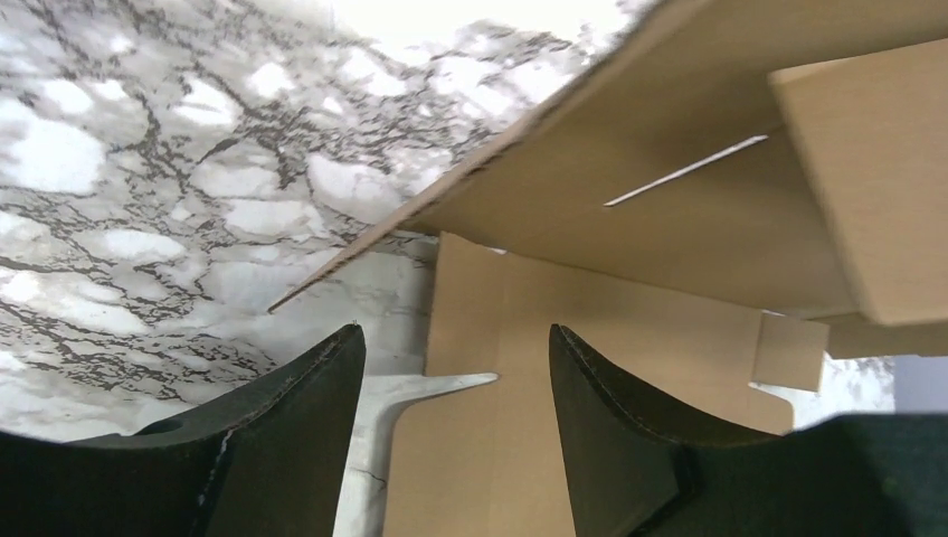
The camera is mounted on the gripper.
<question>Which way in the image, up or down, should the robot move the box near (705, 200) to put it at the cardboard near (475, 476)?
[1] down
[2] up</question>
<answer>1</answer>
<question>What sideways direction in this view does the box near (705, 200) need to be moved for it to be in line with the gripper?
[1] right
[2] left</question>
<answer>2</answer>
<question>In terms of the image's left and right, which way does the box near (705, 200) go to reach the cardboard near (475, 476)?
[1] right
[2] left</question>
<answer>2</answer>
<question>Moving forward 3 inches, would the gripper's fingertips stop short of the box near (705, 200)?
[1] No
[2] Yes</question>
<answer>1</answer>
